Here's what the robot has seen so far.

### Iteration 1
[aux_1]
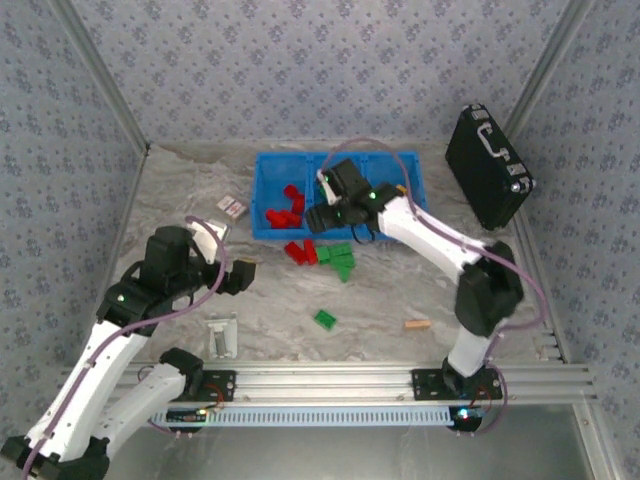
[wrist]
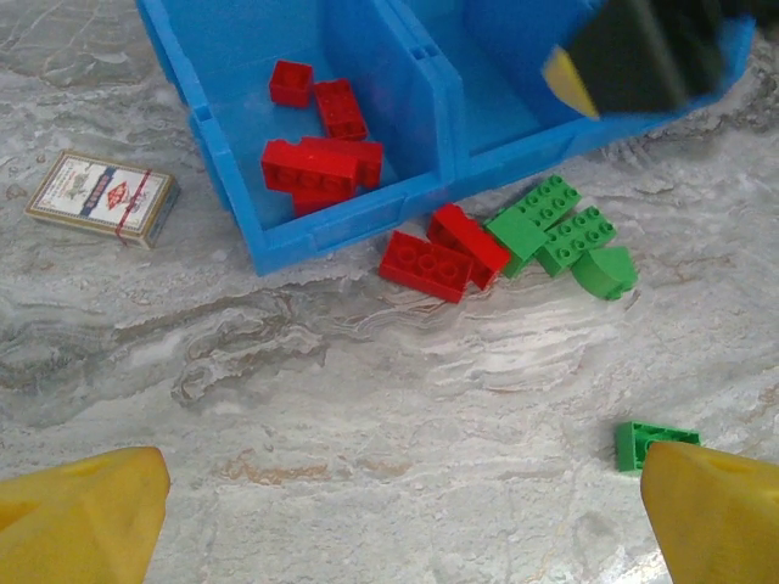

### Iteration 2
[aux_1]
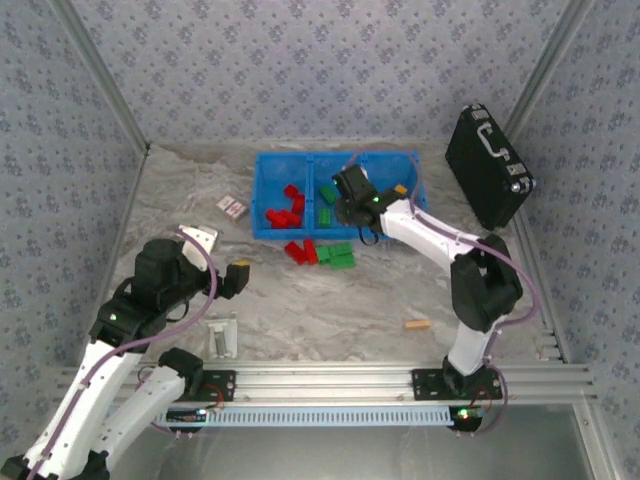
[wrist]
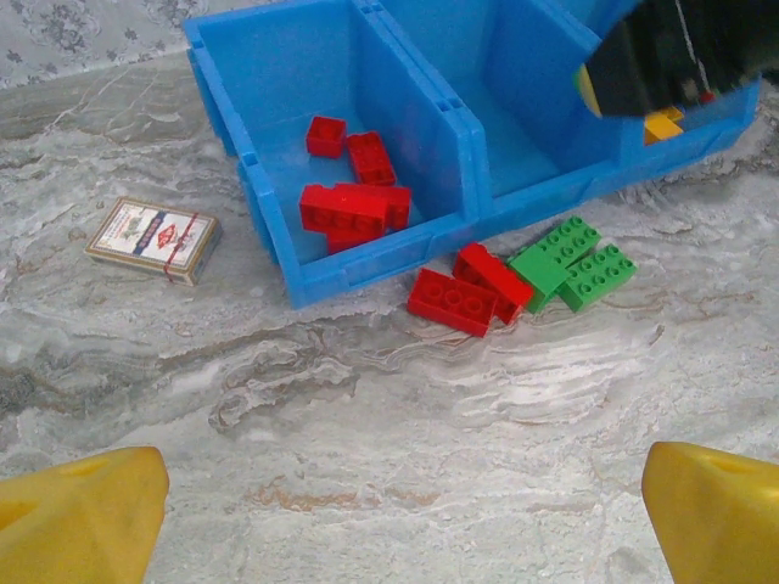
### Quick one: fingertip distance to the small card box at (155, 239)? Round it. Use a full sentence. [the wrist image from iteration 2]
Measured at the fingertips, my distance to the small card box at (155, 239) is 36cm.

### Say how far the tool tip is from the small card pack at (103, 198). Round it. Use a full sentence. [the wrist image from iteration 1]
From the fingertips, the distance to the small card pack at (103, 198) comes to 35cm.

